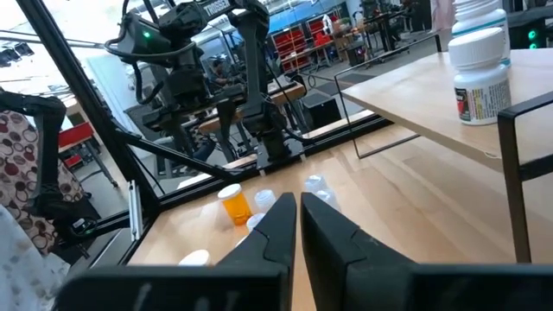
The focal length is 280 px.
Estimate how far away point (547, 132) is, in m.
0.176
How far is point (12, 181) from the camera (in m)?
2.370
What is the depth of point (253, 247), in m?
0.063
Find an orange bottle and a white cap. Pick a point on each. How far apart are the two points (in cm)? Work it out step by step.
Orange bottle: at (231, 197), depth: about 50.2 cm
White cap: at (475, 47), depth: about 19.6 cm
Offset in the image plane: about 26.8 cm
Depth offset = 50.2 - 19.6 = 30.6 cm
Total distance = sqrt(offset in the image plane^2 + depth offset^2) = sqrt(26.8^2 + 30.6^2) = 40.7 cm
